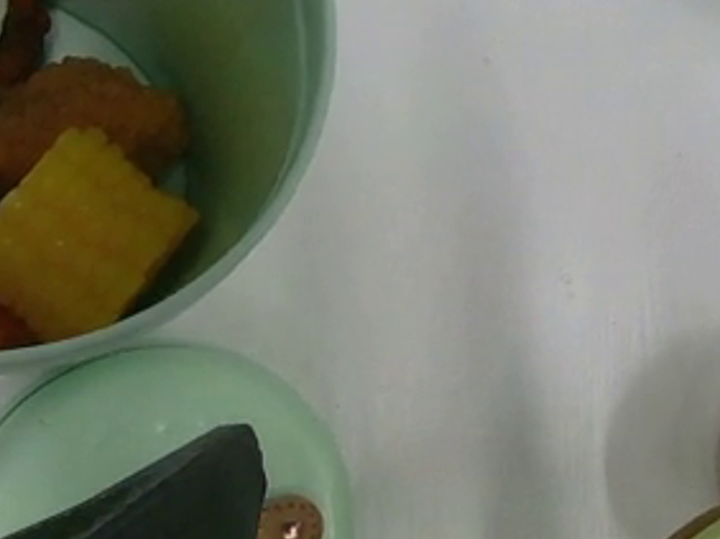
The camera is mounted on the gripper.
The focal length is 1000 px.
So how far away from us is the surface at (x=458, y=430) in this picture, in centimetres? Around 33.5 centimetres
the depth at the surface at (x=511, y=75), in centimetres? Around 35.2 centimetres
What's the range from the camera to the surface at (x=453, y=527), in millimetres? Around 331 millimetres
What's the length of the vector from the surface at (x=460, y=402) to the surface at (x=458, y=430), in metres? Around 0.009 metres
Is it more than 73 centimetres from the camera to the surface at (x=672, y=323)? No
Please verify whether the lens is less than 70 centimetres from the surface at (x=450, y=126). Yes
